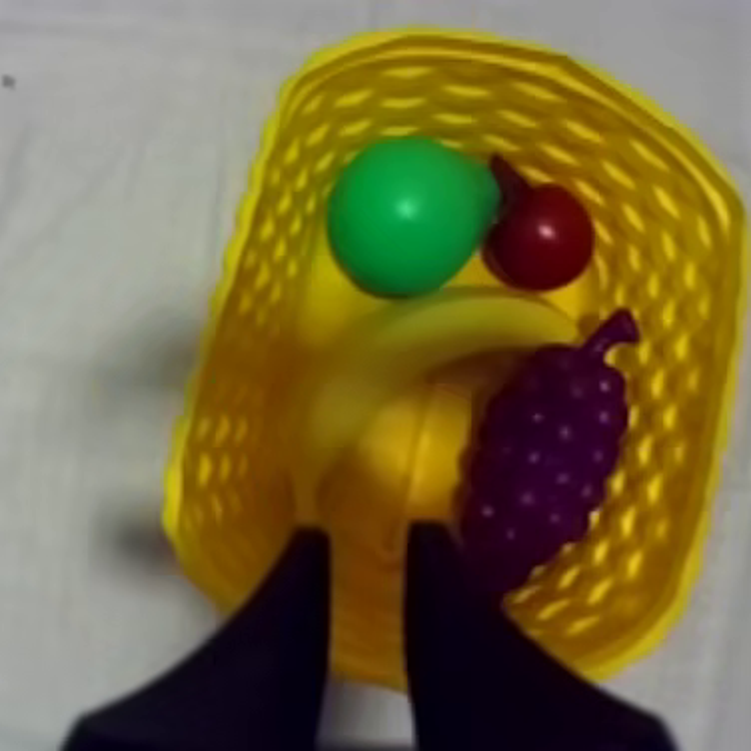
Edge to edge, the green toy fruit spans 59 millimetres.
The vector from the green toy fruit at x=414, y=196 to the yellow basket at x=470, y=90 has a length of 46 millimetres.
